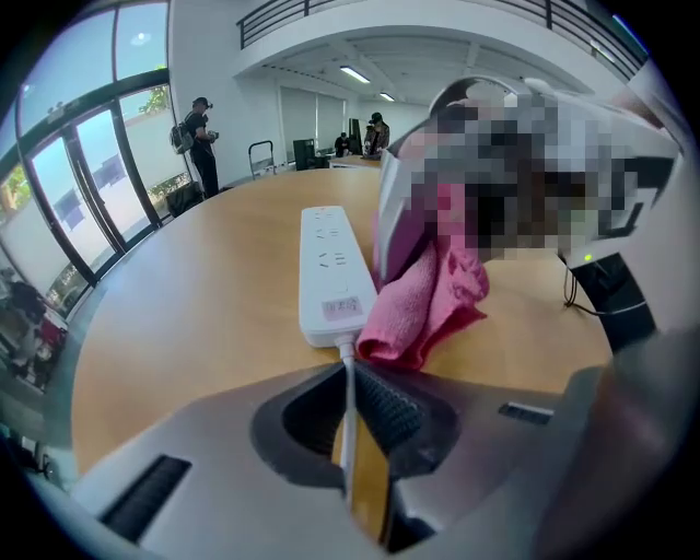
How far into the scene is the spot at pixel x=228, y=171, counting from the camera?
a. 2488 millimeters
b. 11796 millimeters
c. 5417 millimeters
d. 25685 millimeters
a. 2488 millimeters
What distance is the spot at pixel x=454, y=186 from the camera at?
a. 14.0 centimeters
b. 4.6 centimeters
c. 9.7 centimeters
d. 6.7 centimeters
d. 6.7 centimeters
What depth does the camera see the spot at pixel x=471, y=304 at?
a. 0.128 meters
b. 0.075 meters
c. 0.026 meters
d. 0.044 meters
b. 0.075 meters
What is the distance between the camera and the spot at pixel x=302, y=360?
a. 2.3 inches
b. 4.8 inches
b. 4.8 inches
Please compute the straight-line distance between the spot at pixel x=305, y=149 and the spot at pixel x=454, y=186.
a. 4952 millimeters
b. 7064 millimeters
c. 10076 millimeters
a. 4952 millimeters
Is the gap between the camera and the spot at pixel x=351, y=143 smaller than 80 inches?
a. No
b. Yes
a. No
